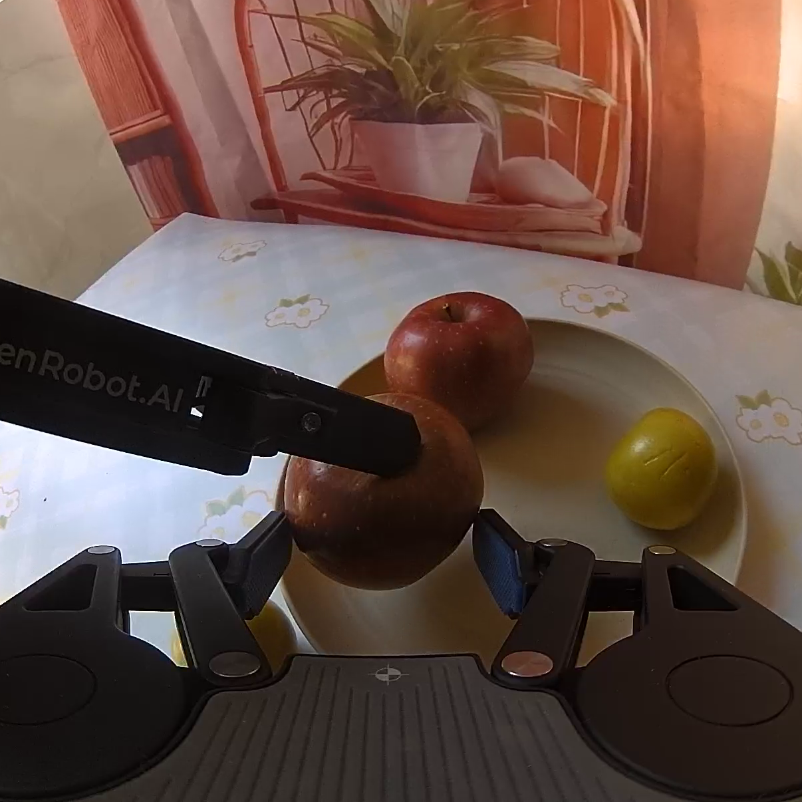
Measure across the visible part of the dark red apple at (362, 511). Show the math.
Actual size: about 5.3 cm
Edges: (306, 555), (467, 433)
Size in pixels = sqrt((467 - 306)^2 + (555 - 433)^2) = 202 px
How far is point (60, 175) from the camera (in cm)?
77.7
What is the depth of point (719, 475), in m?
0.171
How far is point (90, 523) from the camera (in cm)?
25.5
